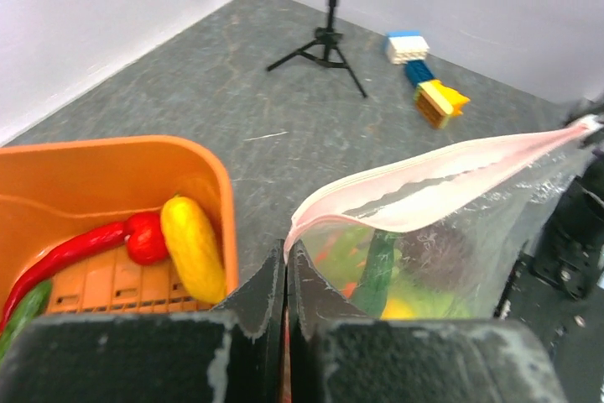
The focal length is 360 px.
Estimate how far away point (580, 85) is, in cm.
63.1
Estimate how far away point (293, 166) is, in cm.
54.0
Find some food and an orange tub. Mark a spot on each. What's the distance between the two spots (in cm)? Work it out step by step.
Food: pixel (146, 248), depth ≈ 38.1 cm
Orange tub: pixel (20, 196), depth ≈ 36.4 cm
Gap in the image plane ≈ 13.3 cm
Depth gap = 38.1 - 36.4 = 1.7 cm
Distance = sqrt(gap in the image plane^2 + depth gap^2) = sqrt(13.3^2 + 1.7^2) = 13.4 cm
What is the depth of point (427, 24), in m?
0.715
